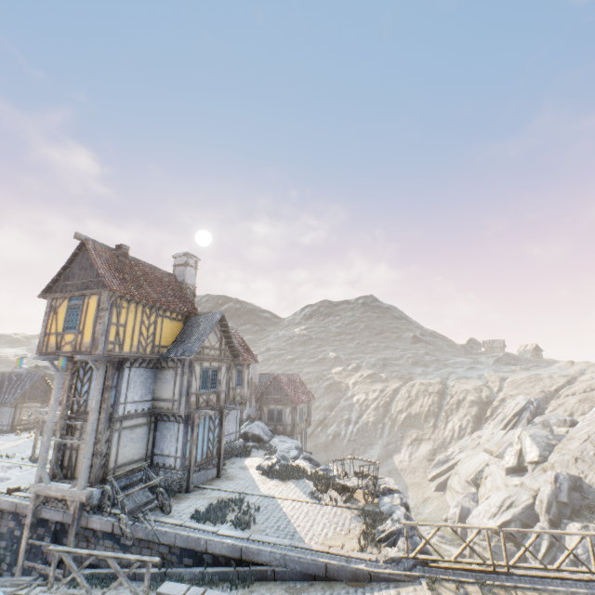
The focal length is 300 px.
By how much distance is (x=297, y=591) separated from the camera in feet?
31.4

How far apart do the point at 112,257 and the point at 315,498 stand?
1649 cm

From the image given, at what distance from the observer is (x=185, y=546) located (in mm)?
11445

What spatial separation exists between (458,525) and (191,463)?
1265 centimetres

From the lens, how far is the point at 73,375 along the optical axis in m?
15.9

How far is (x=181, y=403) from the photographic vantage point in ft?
53.7

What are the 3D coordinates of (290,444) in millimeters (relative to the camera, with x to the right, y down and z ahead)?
(-577, 12189, 24609)

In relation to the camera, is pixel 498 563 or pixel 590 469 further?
pixel 590 469

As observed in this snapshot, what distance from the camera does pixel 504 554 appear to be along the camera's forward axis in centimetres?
944

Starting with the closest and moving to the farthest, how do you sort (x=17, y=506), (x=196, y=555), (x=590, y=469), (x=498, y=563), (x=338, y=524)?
(x=498, y=563) < (x=196, y=555) < (x=338, y=524) < (x=17, y=506) < (x=590, y=469)

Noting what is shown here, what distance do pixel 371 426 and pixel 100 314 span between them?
166ft

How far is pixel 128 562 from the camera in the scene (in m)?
12.2

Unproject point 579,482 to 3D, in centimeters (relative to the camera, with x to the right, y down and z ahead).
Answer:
(2221, 1460, 2342)

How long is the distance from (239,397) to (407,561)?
51.6 feet

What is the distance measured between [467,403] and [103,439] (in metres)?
56.2

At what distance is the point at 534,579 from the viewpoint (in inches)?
352

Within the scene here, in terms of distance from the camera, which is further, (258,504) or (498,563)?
(258,504)

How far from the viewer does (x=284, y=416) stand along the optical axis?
3059 centimetres

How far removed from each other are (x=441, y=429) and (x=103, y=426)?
5043 centimetres

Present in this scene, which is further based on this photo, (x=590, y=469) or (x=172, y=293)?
(x=590, y=469)

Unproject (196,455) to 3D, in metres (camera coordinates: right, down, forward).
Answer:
(-5.76, 9.00, 16.98)

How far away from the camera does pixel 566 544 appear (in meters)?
21.1

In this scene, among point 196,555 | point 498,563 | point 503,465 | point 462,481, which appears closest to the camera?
point 498,563
